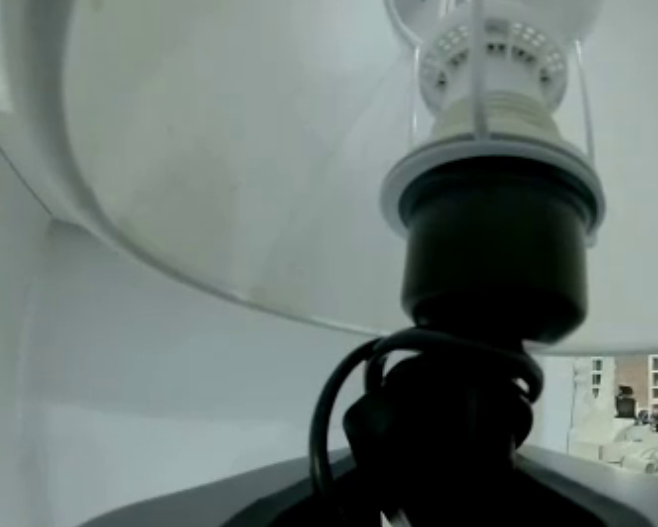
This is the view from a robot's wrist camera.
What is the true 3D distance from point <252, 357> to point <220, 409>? Approx. 8.7 centimetres.
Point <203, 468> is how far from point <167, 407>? Approx. 9.8 centimetres.
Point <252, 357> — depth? Approx. 45.0 centimetres.
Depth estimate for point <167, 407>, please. Approx. 38.4 centimetres.
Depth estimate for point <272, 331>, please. Approx. 47.2 centimetres.
